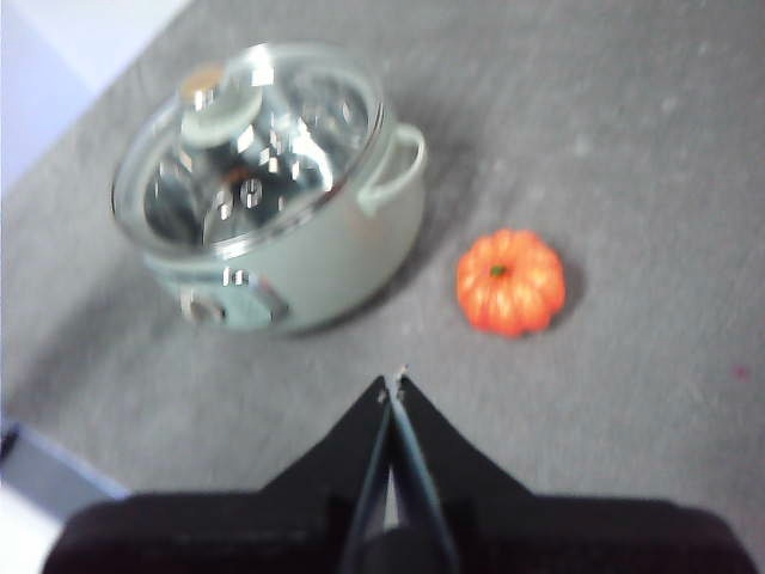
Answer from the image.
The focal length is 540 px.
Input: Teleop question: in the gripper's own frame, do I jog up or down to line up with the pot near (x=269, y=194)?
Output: Down.
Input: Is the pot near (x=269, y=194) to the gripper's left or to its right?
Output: Left.
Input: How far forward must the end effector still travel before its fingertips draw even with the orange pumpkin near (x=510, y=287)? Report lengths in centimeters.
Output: 24.2 centimeters.
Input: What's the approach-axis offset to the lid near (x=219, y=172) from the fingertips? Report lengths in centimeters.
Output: 41.6 centimeters.
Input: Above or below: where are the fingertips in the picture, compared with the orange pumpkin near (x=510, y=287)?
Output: Below.
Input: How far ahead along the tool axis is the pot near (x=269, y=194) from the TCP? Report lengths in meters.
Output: 0.425 meters.
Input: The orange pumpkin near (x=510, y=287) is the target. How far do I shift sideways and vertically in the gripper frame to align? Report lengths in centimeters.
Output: 8.5 centimeters right, 6.8 centimeters down.
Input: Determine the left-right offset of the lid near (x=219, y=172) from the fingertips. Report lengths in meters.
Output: 0.167 meters left.
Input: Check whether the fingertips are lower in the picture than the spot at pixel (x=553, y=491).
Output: No.
